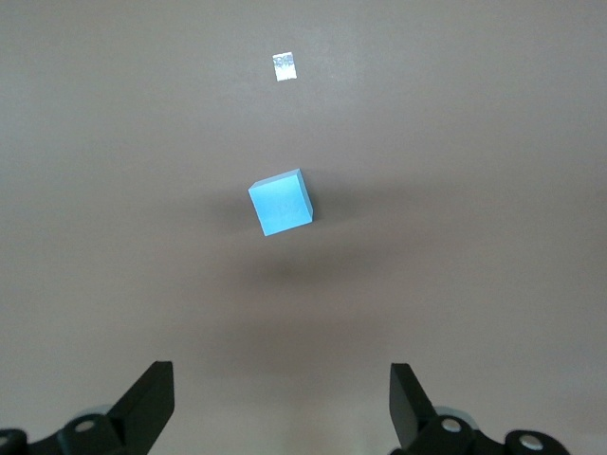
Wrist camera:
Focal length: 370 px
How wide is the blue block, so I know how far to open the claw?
6.4 centimetres.
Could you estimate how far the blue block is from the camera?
43.4 centimetres.
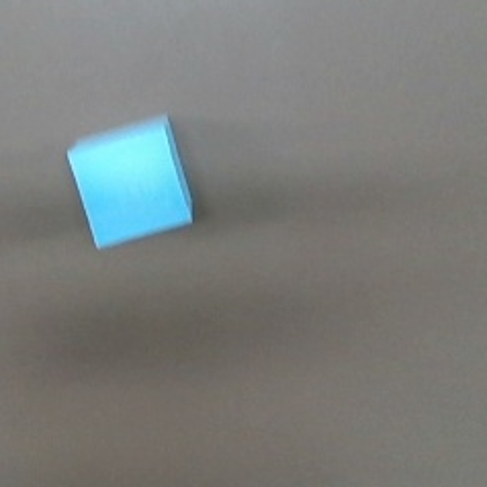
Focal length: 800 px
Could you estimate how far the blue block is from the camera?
47.0 centimetres.
